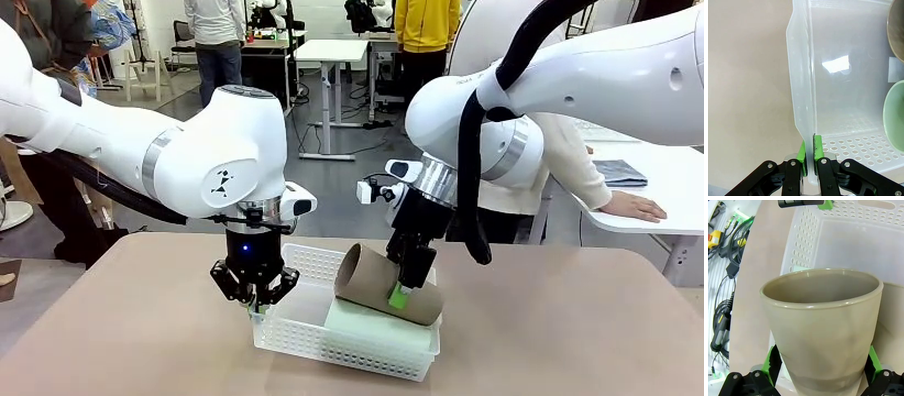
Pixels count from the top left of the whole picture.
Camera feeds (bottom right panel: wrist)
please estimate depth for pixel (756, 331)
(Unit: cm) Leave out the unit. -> 31.2
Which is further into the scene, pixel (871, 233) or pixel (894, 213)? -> pixel (871, 233)
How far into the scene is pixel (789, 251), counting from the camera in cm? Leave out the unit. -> 18.8
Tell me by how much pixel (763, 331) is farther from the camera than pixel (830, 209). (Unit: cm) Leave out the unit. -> 10.8
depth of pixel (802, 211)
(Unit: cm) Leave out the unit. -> 19.2
